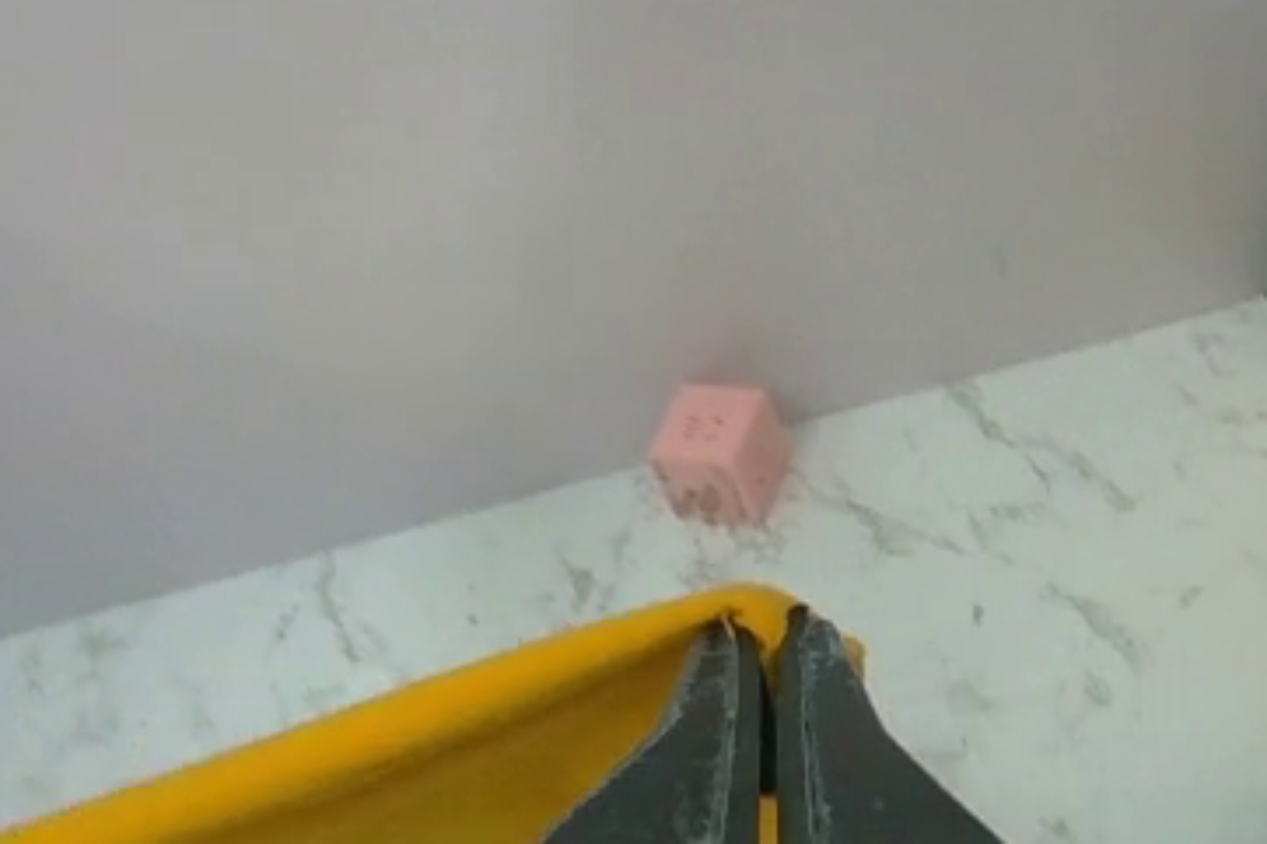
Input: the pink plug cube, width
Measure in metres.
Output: 0.082
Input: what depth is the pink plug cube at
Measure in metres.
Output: 0.784
